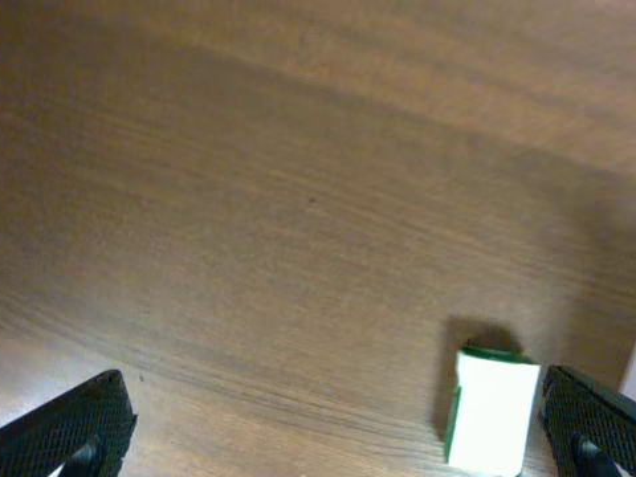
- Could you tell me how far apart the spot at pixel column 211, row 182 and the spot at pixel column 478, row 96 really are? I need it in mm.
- 226 mm
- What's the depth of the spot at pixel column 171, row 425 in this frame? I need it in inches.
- 14.3 in
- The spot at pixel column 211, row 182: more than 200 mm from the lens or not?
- yes
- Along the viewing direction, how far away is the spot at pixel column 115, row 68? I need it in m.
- 0.364 m
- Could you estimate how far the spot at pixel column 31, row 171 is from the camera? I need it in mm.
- 373 mm
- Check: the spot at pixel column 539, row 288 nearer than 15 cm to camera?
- no
